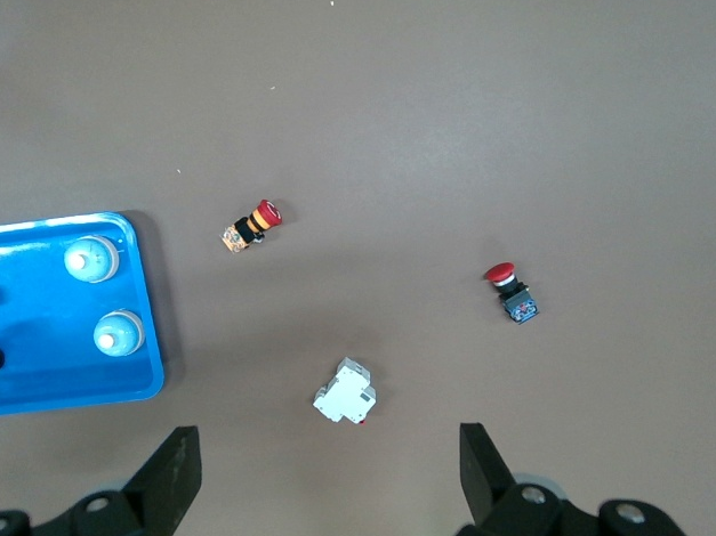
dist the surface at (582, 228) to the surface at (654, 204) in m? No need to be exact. 0.10
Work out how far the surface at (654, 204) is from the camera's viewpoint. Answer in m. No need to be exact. 0.58
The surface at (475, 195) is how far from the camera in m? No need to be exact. 0.58
